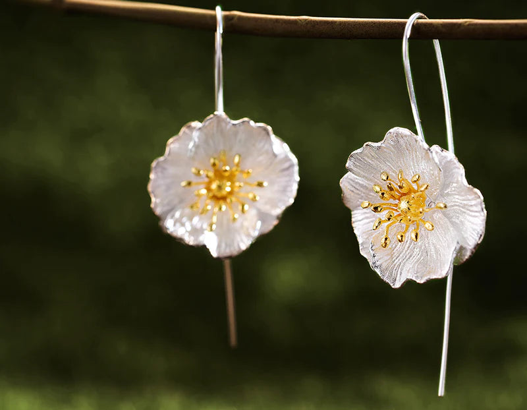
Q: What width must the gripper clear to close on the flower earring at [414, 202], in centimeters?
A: 1.6 centimeters.
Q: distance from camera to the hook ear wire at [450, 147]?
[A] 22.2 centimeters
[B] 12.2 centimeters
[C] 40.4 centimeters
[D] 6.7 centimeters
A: [B] 12.2 centimeters
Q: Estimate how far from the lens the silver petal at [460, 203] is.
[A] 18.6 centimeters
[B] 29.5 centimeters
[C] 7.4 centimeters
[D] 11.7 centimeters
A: [D] 11.7 centimeters
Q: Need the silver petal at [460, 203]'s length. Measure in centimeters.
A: 1.2 centimeters.
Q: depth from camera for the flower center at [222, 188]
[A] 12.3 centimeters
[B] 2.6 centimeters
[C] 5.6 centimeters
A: [A] 12.3 centimeters
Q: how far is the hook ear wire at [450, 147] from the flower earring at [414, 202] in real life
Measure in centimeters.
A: 0.8 centimeters.
